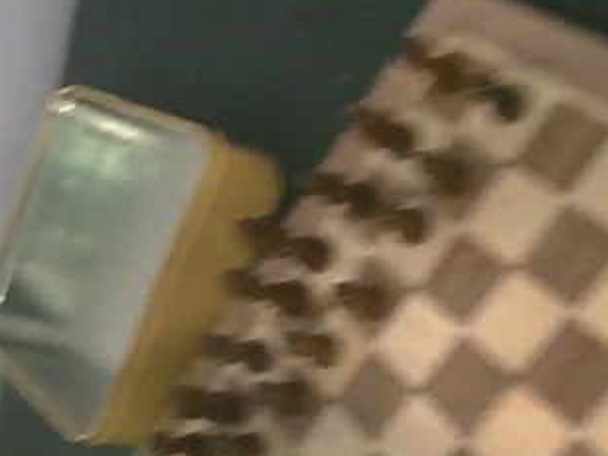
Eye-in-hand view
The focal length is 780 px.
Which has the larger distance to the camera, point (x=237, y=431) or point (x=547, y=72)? Farther: point (x=237, y=431)
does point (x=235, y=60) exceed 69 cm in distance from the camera no
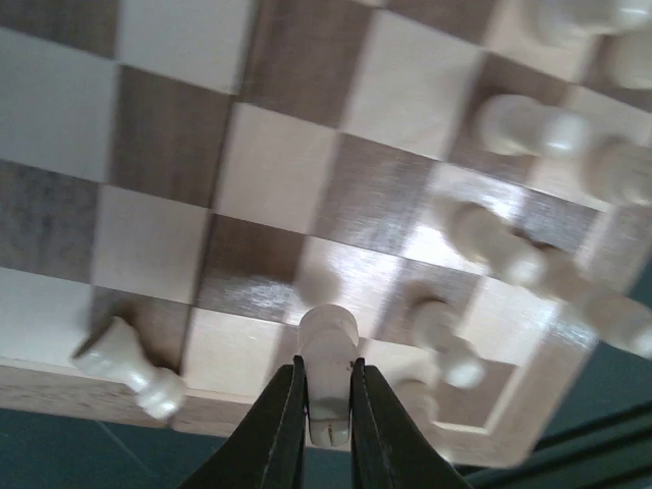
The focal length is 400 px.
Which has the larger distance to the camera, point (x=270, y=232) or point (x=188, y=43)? Farther: point (x=270, y=232)
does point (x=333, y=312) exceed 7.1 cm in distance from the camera yes
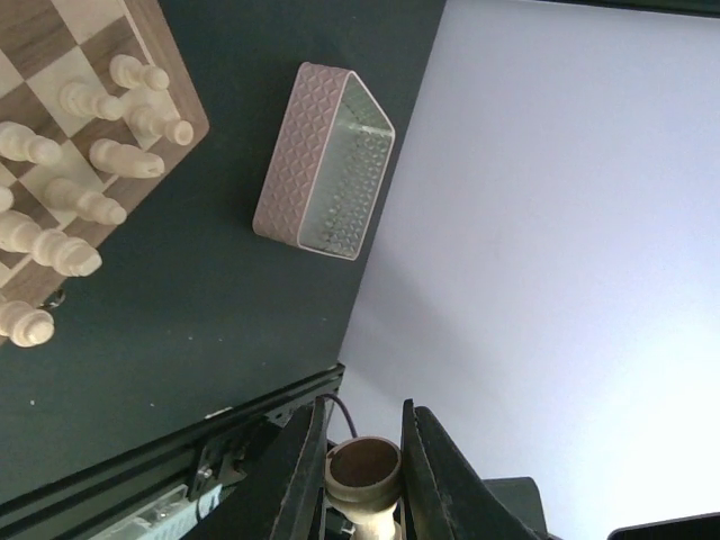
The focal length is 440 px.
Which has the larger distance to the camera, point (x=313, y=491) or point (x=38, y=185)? Farther: point (x=38, y=185)
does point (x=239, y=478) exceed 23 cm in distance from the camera yes
